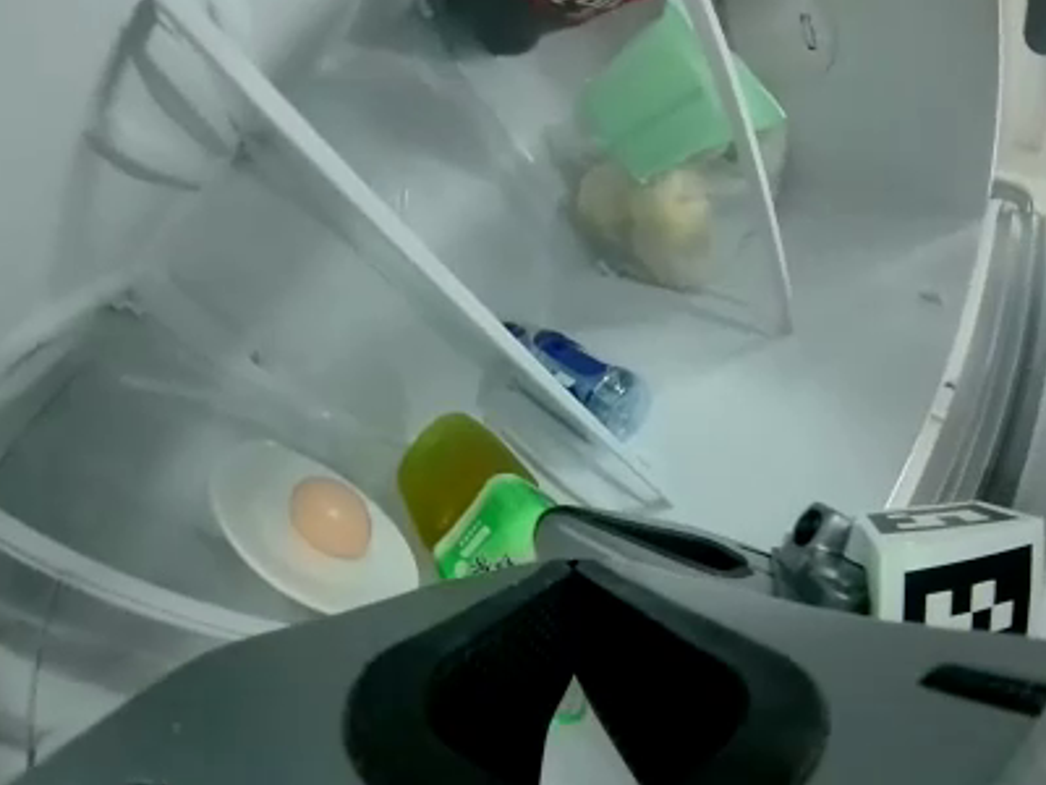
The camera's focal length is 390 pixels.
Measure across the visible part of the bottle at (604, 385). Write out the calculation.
Actual span ≈ 14.0 cm
Endpoints: (544, 330), (642, 420)
Apparent span = √((642 − 544)² + (420 − 330)²) = 133 px
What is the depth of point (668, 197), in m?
0.346
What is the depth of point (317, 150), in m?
0.095
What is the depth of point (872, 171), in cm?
35.1
